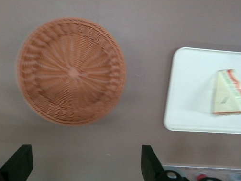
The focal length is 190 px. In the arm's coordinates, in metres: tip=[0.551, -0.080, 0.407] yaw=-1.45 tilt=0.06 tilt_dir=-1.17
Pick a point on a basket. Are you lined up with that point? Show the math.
Basket: pixel (71, 71)
Where the gripper would land: (90, 86)
Error right in the picture ≈ -0.054 m
Error up in the picture ≈ 0.045 m
Picture right, in the arm's axes = (cos(yaw), sin(yaw)) = (cos(-1.45), sin(-1.45)) = (0.121, -0.993)
Picture up, in the arm's axes = (-sin(yaw), cos(yaw)) = (0.993, 0.121)
Move = error right × picture right + error up × picture up = -0.054 × (0.121, -0.993) + 0.045 × (0.993, 0.121) = (0.038, 0.059) m
Goal = tip + move = (0.551, -0.080) + (0.038, 0.059) = (0.589, -0.021) m
Distance to move = √(0.038² + 0.059²) = 0.070 m
Lined up (within 0.02 m)? 0.070 ≥ 0.02, so no
